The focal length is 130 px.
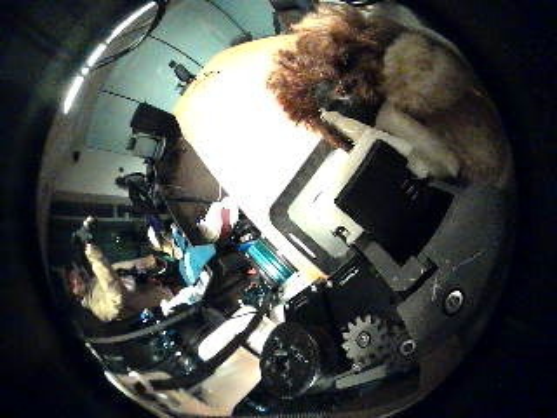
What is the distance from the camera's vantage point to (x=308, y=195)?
0.47m

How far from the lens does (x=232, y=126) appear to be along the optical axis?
26.84 inches

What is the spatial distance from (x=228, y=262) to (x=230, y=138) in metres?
0.69

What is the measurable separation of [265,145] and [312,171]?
27.2 centimetres

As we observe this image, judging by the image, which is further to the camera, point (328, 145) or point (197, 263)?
point (197, 263)

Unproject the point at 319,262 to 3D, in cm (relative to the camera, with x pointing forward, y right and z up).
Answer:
(34.4, 12.3, -16.3)

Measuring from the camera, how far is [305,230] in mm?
470

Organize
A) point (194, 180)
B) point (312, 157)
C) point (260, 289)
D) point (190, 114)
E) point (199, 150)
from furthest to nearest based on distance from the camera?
point (194, 180), point (190, 114), point (199, 150), point (260, 289), point (312, 157)

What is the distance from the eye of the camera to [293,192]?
43.5cm

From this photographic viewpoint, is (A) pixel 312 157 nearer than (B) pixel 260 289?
Yes

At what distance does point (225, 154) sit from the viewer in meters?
0.68

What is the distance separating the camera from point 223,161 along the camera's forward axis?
0.69 metres

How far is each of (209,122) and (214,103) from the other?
198 millimetres

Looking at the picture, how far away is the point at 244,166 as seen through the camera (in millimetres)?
616

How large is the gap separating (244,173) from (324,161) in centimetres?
36.8

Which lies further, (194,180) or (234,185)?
(194,180)

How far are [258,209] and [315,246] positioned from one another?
11.14 inches

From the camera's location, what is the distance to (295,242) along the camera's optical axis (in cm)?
36.9

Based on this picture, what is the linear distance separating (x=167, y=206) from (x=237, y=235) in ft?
2.22

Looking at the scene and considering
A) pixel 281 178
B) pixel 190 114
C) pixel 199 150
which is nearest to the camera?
pixel 281 178

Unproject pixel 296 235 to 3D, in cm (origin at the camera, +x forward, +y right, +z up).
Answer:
(40.7, 6.5, -9.9)

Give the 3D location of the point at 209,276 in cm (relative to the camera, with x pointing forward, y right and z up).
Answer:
(53.7, -31.9, -34.1)

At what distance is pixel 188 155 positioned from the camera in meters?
2.34
